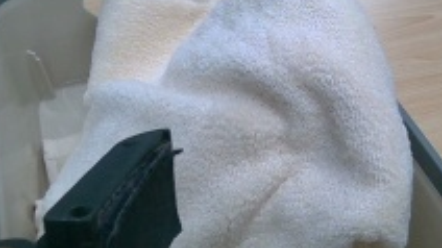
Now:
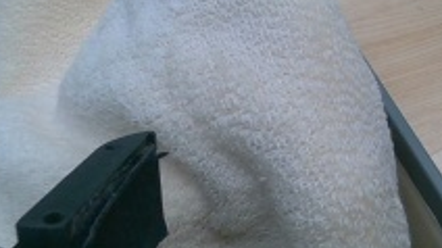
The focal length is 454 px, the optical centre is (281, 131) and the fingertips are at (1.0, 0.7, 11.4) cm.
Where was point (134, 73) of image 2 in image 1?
[245, 47]
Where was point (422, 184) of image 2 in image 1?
[425, 162]
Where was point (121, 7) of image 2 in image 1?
[218, 20]
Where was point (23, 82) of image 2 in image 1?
[114, 77]
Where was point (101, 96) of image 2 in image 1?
[220, 60]
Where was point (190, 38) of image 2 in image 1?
[283, 28]
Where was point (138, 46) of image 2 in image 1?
[245, 34]
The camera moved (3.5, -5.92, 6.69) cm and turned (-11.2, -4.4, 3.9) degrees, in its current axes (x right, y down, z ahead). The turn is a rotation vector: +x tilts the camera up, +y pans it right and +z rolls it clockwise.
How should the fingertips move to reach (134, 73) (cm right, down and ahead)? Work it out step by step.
Same point in image 1: (245, 47)
Lens distortion: small
With the camera's turn undone = (245, 47) rotated by (11.2, 4.4, -3.9) degrees = (270, -47)
Shift in x = 270 - 134 = 136 px
Pixels from centre = 270 - 281 = -11 px
Depth = (focal length * move right - pixels from centre * move ahead) / shift = (454 * 3.5 - (-11) * 6.69) / 136 = (1589 - (-73.59)) / 136 = 1662.59 / 136 = 12.2 cm
Right of the camera = (x - centre x) * depth / focal length = (134 - 281) * 12.2 / 454 = -4.0 cm
Down from the camera = (y - centre y) * depth / focal length = (73 - 131) * 12.2 / 454 = -1.6 cm
From the fingertips = (right, down, depth) - fingertips = (-4.0, -1.6, 12.2) - (1.0, 0.7, 11.4) = (-5.0, -2.3, 0.8) cm
Between the fingers? no
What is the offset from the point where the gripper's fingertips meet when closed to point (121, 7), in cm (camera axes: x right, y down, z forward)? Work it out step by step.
Same point in image 1: (218, 20)
Lens distortion: small
With the camera's turn undone = (218, 20) rotated by (11.2, 4.4, -3.9) degrees = (239, -75)
Shift in x = 239 - 121 = 118 px
Pixels from centre = 239 - 281 = -42 px
Depth = (focal length * move right - pixels from centre * move ahead) / shift = (454 * 3.5 - (-42) * 6.69) / 118 = (1589 - (-280.98)) / 118 = 1869.98 / 118 = 15.8 cm
Right of the camera = (x - centre x) * depth / focal length = (121 - 281) * 15.8 / 454 = -5.6 cm
Down from the camera = (y - centre y) * depth / focal length = (7 - 131) * 15.8 / 454 = -4.3 cm
From the fingertips = (right, down, depth) - fingertips = (-5.6, -4.3, 15.8) - (1.0, 0.7, 11.4) = (-6.6, -5.0, 4.4) cm
Between the fingers? no
